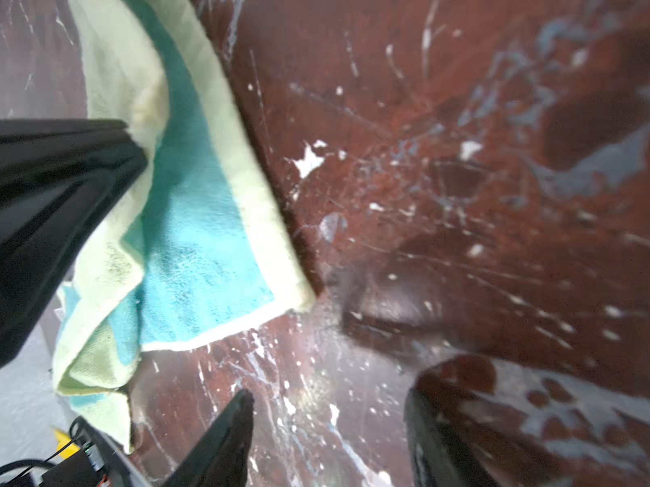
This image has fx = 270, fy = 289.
Input: Can you tell me which is farther away, the spot at pixel (271, 350) or the spot at pixel (493, 44)? Format: JSON
Output: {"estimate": "spot at pixel (271, 350)"}
Input: farther from camera: the spot at pixel (551, 449) or the spot at pixel (43, 78)? Format: JSON
Output: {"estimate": "spot at pixel (43, 78)"}
Input: Distance of the spot at pixel (43, 78) relative to the spot at pixel (551, 449) in cm? Format: JSON
Output: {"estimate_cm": 38.0}
Input: Less than 20 cm between the lens and the spot at pixel (252, 30)? Format: JSON
Output: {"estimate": true}
Input: Please determine how far apart the spot at pixel (252, 30) and the spot at pixel (493, 44) are. (Unit: cm) Format: JSON
Output: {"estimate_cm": 8.0}
